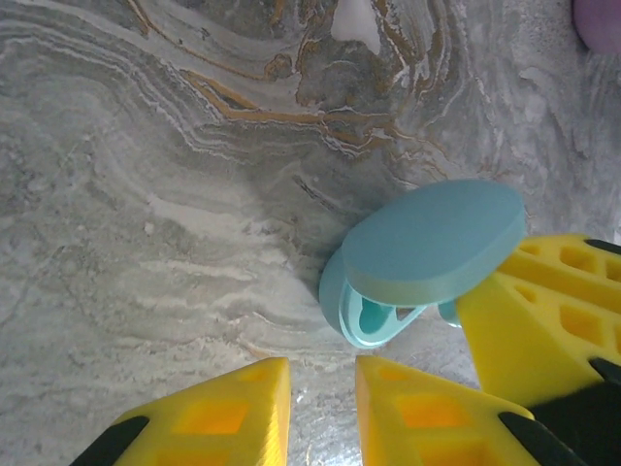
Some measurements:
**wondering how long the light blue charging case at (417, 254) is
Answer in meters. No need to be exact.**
0.07 meters

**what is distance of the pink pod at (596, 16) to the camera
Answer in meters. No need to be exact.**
0.20 meters

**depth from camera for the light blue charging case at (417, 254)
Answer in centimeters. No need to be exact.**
11 centimeters

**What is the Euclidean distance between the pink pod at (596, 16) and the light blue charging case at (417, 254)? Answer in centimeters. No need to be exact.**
19 centimeters

